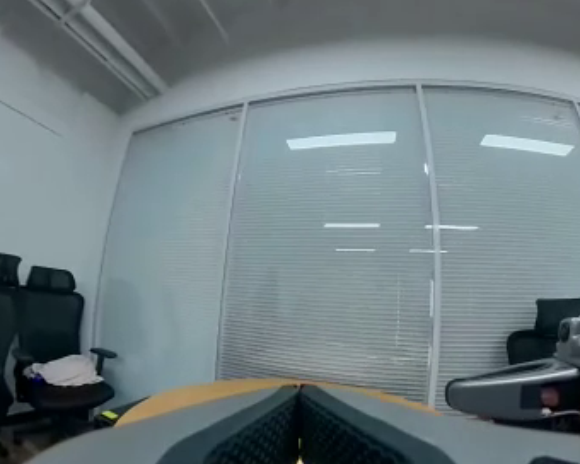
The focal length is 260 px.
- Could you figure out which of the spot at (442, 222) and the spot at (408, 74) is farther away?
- The spot at (408, 74).
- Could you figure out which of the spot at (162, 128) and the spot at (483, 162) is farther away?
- The spot at (162, 128).
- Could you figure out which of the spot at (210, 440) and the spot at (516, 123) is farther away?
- The spot at (516, 123).
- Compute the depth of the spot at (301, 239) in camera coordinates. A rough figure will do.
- 1304 mm.
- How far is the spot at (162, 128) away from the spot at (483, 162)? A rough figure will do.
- 2172 mm.
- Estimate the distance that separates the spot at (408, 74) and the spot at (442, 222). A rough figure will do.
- 973 mm.
